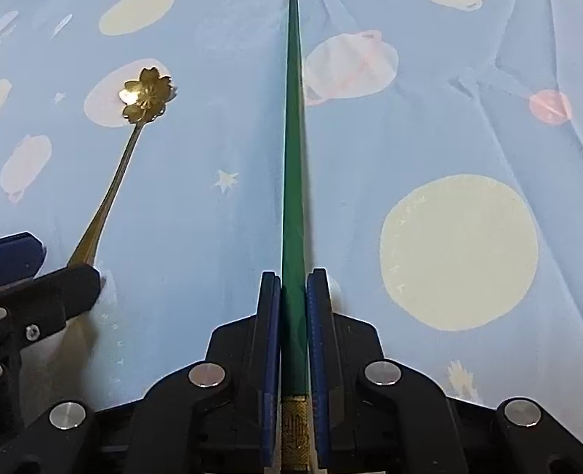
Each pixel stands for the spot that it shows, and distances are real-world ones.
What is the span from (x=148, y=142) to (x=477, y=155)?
135 mm

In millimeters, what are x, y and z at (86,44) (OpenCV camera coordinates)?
(-130, -116, 243)

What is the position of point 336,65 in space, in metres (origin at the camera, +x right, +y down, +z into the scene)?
(0.020, -0.075, 0.186)

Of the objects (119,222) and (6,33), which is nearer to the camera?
(119,222)

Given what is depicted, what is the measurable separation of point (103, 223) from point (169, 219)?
0.098 feet

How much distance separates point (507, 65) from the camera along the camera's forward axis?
0.550 feet

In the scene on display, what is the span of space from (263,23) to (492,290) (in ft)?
0.56

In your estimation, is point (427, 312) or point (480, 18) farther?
point (480, 18)

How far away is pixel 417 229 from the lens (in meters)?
0.14

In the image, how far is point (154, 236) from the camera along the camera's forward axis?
162 mm

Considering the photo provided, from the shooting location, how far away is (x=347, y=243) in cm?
14.6

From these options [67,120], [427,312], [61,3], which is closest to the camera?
[427,312]

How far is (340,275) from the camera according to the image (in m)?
0.14

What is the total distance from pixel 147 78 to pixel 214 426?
17.2 centimetres

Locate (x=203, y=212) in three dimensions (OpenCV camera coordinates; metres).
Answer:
(-0.032, -0.009, 0.163)

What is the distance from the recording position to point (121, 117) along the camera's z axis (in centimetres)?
20.0

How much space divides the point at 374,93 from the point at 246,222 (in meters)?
0.07

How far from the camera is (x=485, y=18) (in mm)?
184

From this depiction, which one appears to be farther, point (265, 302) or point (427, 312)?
point (427, 312)

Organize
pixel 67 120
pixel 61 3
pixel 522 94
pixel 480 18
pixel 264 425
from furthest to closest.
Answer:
1. pixel 61 3
2. pixel 67 120
3. pixel 480 18
4. pixel 522 94
5. pixel 264 425

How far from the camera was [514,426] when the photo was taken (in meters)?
0.07

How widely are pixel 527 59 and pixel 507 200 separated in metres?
0.08

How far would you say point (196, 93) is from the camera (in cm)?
19.6
